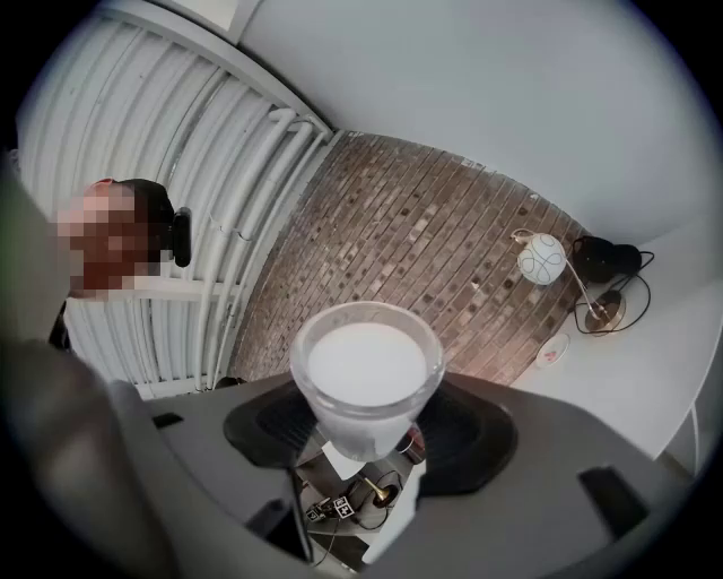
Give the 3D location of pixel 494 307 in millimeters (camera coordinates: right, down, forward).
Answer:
(516, 77, 585)

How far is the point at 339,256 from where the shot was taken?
99.7 cm

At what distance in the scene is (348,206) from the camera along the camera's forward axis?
1001 millimetres

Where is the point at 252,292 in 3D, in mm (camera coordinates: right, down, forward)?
(-1131, 47, 1548)

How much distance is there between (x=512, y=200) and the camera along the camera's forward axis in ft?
1.834

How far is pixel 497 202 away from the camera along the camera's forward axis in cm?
59.2

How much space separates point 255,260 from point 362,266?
116.1 cm

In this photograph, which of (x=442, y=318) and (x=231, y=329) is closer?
(x=442, y=318)

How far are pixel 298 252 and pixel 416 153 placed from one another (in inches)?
39.63

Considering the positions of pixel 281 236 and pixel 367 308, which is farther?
pixel 281 236

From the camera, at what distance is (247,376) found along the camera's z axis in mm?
1529

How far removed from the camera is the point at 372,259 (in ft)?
2.893

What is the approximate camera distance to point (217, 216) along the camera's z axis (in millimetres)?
1194

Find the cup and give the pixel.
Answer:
(367, 380)

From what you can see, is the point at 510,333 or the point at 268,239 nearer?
the point at 510,333

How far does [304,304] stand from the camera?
1.115 m

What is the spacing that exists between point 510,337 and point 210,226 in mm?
2044

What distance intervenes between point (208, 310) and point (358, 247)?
149.5cm
